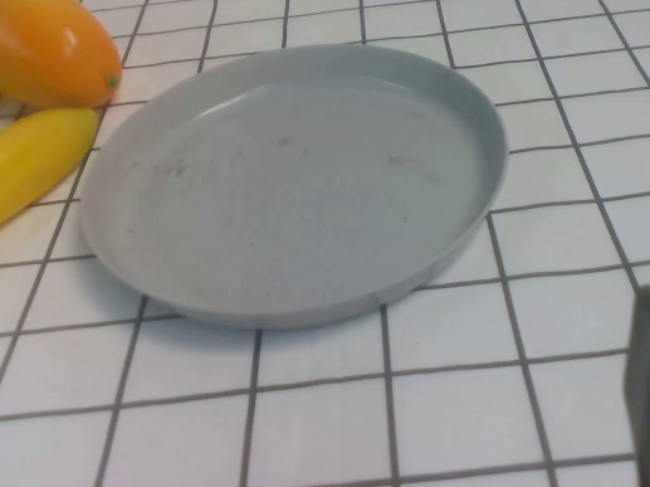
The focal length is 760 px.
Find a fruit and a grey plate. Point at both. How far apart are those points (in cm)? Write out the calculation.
Fruit: pixel (59, 59), depth ≈ 38.7 cm
Grey plate: pixel (294, 186), depth ≈ 35.7 cm
Gap across the image ≈ 13.8 cm
Depth gap = 38.7 − 35.7 = 3.0 cm
Total distance = √(gap across the image² + depth gap²) = √(13.8² + 3.0²) = 14.1 cm
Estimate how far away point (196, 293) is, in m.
0.310
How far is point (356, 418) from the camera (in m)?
0.266
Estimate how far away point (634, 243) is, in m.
0.317
